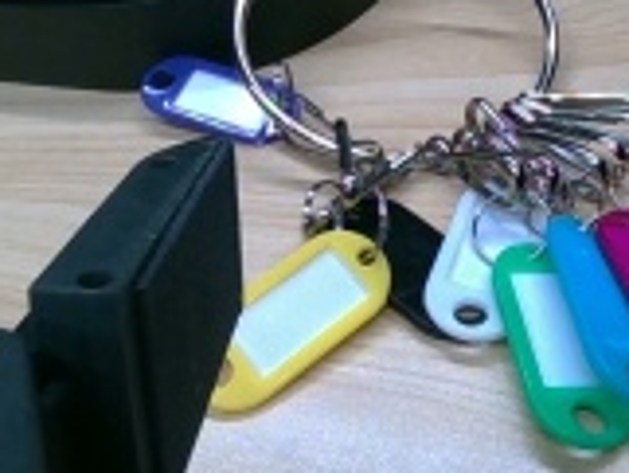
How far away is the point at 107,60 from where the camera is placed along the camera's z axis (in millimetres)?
255

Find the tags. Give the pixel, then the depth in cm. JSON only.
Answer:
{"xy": [560, 318], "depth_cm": 16.4}

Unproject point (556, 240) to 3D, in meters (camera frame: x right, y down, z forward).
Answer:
(0.050, 0.001, 0.171)

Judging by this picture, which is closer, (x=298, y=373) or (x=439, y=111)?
(x=298, y=373)

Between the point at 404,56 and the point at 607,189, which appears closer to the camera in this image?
the point at 607,189

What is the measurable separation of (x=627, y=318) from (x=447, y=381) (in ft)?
0.122

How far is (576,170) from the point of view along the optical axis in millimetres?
186

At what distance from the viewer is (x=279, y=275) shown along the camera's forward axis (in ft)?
0.599

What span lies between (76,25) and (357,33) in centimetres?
8.3

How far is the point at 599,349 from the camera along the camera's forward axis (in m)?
0.153

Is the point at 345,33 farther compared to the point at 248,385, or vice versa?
the point at 345,33

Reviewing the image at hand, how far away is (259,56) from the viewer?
10.03 inches

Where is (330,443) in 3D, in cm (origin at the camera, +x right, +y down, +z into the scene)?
(0.4, 3.9, 16.6)

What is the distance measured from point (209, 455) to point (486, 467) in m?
0.053

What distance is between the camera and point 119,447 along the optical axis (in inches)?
2.98

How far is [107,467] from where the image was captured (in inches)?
3.01

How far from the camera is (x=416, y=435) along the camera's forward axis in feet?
0.533

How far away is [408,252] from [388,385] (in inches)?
1.21
